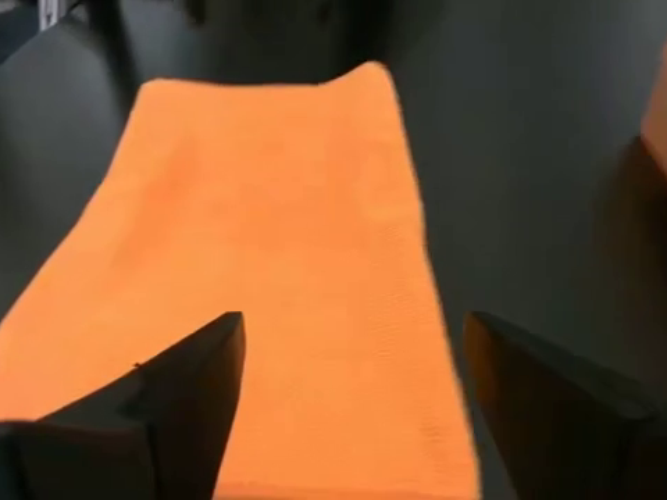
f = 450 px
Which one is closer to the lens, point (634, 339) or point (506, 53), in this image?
Point (634, 339).
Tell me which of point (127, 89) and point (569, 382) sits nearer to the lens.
Point (569, 382).
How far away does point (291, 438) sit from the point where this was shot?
0.171 meters.
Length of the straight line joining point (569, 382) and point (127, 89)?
0.399 meters.
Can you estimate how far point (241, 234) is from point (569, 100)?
0.262 meters.
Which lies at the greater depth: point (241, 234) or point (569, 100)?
Point (569, 100).
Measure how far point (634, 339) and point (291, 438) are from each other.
0.153 meters.
